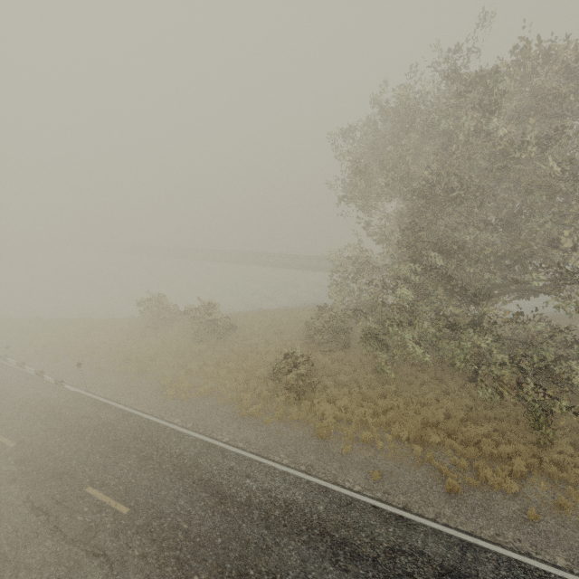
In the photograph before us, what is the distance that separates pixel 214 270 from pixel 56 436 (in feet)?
101

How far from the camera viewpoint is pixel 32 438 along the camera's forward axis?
13375mm

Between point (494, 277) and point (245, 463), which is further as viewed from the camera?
point (494, 277)

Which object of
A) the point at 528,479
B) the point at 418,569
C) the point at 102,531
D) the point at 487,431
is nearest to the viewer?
the point at 418,569

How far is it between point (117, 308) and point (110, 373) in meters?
13.5

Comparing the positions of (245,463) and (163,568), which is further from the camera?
(245,463)

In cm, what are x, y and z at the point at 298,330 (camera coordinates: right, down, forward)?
(67, 323, 2273)

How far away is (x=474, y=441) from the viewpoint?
12.4 m

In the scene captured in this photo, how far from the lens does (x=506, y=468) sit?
11.0 m

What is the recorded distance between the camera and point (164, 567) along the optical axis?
28.1 feet

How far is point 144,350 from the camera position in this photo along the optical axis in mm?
19672

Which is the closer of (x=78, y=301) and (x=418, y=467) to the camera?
(x=418, y=467)

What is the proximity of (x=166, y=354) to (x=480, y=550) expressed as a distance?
1832 centimetres

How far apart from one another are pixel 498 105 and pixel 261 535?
14.7 metres

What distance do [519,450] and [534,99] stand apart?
13.0 metres

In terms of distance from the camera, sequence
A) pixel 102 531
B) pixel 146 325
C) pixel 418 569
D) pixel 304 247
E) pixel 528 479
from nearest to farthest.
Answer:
pixel 418 569
pixel 102 531
pixel 528 479
pixel 146 325
pixel 304 247

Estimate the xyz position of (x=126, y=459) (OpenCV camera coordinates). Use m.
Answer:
(-6.83, 7.10, 12.12)

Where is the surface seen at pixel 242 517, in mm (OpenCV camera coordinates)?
(-1574, 7687, 9781)

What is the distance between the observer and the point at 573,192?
9.55 meters

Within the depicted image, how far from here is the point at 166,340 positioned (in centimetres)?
2217
